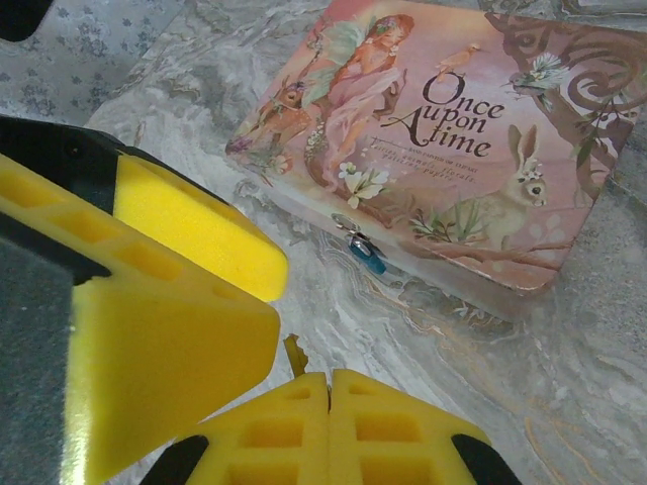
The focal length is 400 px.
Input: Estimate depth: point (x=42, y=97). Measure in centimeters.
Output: ~55.4 cm.
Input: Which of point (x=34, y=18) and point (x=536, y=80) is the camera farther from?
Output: Point (x=536, y=80).
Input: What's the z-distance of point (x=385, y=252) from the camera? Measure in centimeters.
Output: ~27.6 cm.
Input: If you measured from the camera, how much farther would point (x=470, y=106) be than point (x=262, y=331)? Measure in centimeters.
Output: ~17.6 cm.
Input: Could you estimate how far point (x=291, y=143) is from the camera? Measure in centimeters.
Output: ~28.9 cm.
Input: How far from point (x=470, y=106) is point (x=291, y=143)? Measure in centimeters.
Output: ~12.4 cm.
